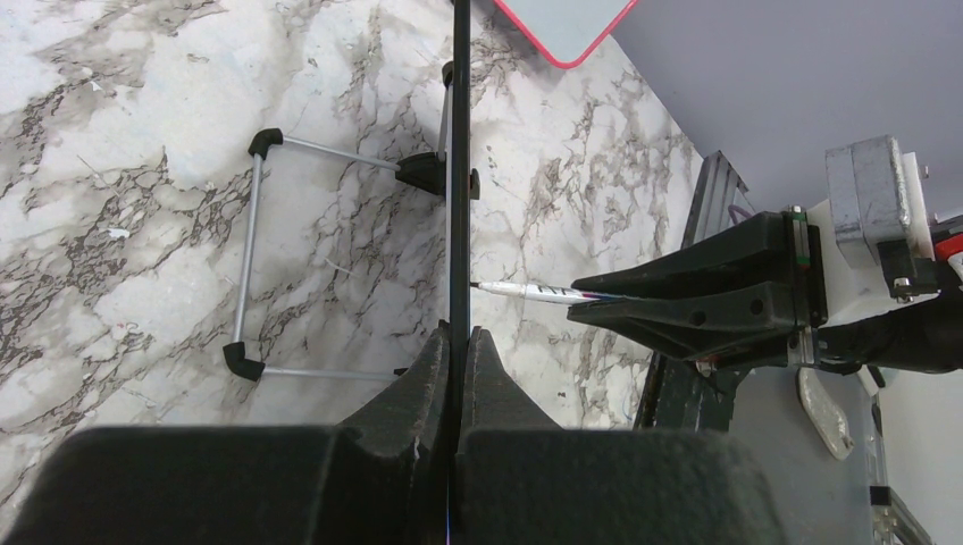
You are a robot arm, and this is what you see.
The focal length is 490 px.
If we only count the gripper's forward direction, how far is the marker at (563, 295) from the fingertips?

10.4 cm.

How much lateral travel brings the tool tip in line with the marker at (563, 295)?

5.6 cm right.

